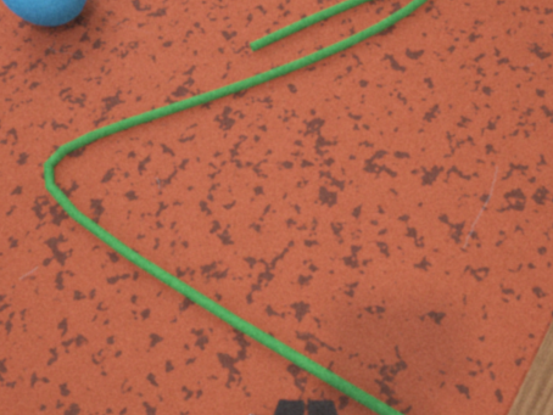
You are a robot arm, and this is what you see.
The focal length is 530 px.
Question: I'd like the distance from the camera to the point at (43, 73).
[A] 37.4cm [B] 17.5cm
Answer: A

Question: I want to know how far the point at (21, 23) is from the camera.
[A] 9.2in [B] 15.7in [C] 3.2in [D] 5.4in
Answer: B

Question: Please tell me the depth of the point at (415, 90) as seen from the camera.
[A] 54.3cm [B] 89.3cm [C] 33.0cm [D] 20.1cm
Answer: C

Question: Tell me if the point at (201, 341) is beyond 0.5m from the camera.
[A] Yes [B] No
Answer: B

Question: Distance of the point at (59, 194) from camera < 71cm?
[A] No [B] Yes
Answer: B

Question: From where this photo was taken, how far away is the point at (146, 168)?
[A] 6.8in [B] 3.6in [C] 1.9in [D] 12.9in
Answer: D

